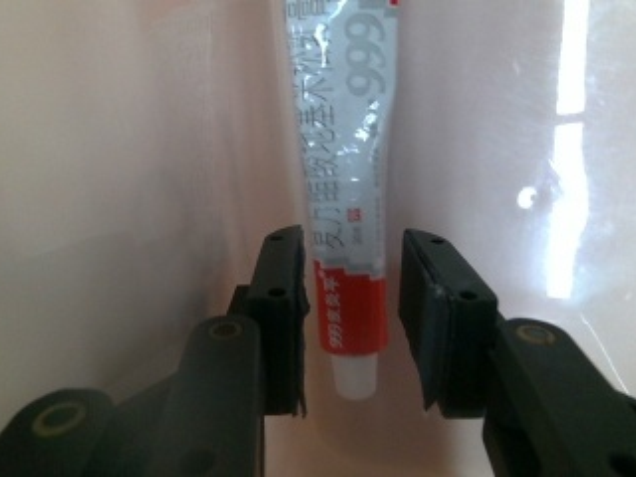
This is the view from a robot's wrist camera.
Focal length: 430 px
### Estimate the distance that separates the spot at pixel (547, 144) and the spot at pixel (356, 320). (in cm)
Roughly 7.3 cm.

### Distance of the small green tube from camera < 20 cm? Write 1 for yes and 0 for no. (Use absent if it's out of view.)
absent

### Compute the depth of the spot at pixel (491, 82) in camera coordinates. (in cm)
Roughly 11.7 cm.

